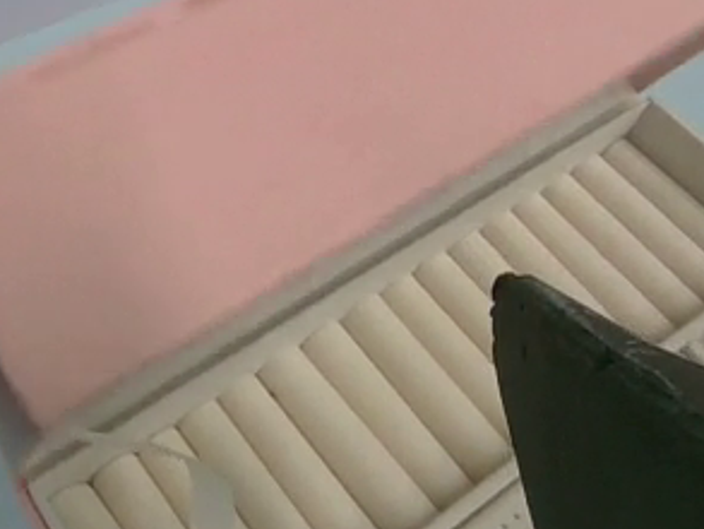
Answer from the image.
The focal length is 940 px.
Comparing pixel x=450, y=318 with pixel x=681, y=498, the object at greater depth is pixel x=450, y=318.
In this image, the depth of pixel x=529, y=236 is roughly 0.29 metres.
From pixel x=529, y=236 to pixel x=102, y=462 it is 0.14 metres.
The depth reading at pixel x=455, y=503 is 0.24 metres.
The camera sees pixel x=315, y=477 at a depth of 0.24 metres.
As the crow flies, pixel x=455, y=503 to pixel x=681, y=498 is 0.15 metres.
